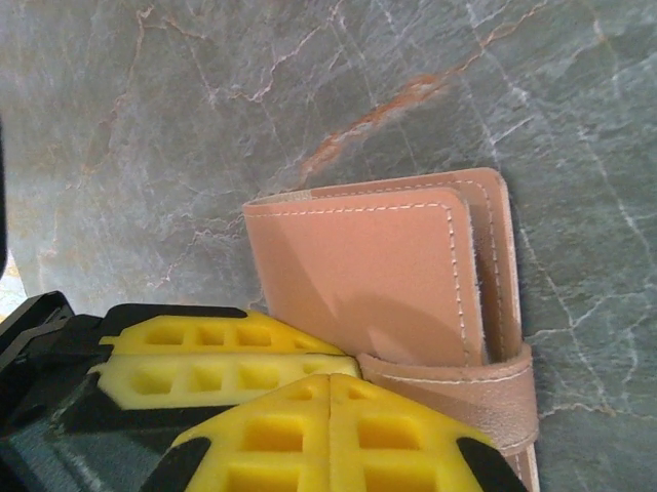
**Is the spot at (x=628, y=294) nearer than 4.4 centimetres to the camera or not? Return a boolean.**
False

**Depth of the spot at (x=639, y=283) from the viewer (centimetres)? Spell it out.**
Eight centimetres

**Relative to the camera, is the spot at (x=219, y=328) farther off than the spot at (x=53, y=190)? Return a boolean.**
False

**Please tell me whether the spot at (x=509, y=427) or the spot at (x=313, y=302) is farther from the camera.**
The spot at (x=313, y=302)

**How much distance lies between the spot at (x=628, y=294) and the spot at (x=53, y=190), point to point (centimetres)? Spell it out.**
Thirty-five centimetres

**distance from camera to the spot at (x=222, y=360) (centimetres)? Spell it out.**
Ten centimetres

